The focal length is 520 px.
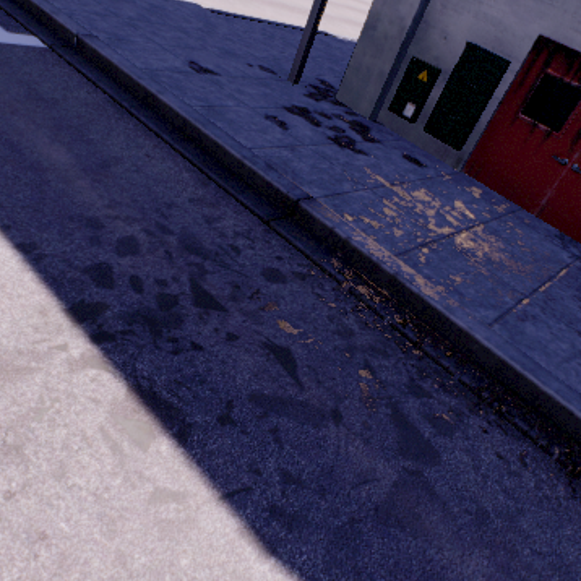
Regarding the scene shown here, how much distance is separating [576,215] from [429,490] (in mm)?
6678

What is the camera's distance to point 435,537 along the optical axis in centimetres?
339

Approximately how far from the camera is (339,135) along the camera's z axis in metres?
8.79

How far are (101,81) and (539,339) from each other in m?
6.72

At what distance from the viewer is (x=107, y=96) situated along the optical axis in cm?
736

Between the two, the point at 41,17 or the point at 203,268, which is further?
the point at 41,17

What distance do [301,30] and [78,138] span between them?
11971 millimetres

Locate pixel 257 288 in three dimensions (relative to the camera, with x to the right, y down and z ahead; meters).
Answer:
(-0.32, -0.02, 4.93)

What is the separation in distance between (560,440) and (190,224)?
4043 mm

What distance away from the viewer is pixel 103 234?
475cm

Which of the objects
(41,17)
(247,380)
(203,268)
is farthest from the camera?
(41,17)

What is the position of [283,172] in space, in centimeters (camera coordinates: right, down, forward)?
(-10, -149, 666)

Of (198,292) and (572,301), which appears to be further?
(572,301)

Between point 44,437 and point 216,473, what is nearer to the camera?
point 44,437

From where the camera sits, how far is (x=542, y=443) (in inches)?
177

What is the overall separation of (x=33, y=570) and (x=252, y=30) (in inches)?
532

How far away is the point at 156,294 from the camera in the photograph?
4342 mm

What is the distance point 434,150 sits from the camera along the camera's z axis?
977 cm

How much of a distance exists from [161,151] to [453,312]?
4.03m

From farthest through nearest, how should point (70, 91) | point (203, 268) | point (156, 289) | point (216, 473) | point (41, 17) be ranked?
point (41, 17) > point (70, 91) > point (203, 268) > point (156, 289) > point (216, 473)

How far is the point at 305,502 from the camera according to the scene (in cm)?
326

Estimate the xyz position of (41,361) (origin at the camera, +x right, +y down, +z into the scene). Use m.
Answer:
(-1.66, 0.47, 3.40)

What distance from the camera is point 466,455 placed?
4.12 metres
